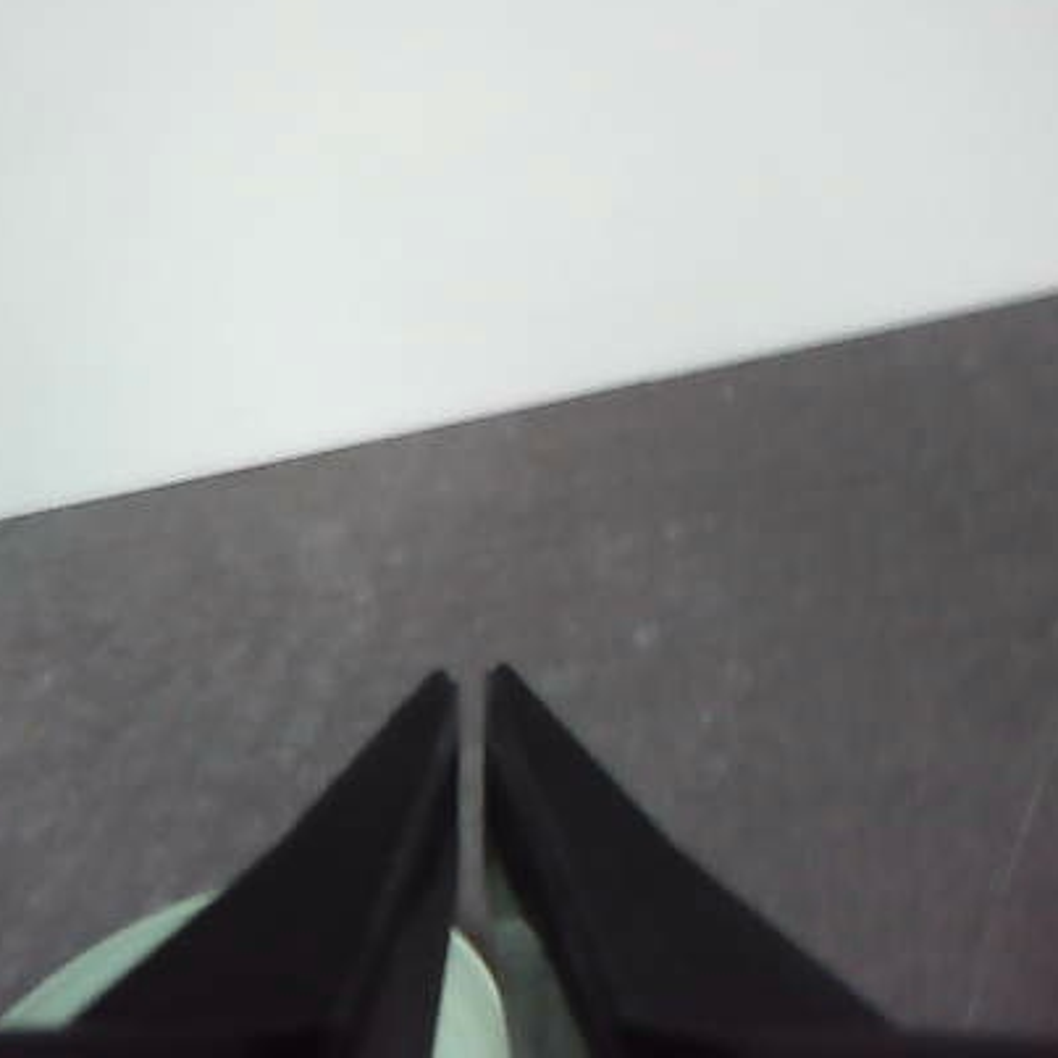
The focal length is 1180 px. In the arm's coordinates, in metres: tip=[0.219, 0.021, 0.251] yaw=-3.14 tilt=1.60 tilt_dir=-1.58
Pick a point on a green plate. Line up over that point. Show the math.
Green plate: at (471, 1006)
Going straight down, the gripper lands: below the picture
Error right in the picture ≈ -0.066 m
Error up in the picture ≈ 0.171 m
Picture right, in the arm's axes = (cos(yaw), sin(yaw)) = (cos(-3.14), sin(-3.14)) = (-1.000, -0.002)
Picture up, in the arm's axes = (-sin(yaw), cos(yaw)) = (0.002, -1.000)
Move = error right * picture right + error up * picture up = -0.066 * (-1.000, -0.002) + 0.171 * (0.002, -1.000) = (0.066, -0.171) m
New position = tip + move = (0.219, 0.021) + (0.066, -0.171) = (0.285, -0.150) m
Length of the move = sqrt(0.066^2 + (-0.171)^2) = 0.183 m
Lined up to begin with (within 0.02 m)? 0.183 >= 0.02, so no
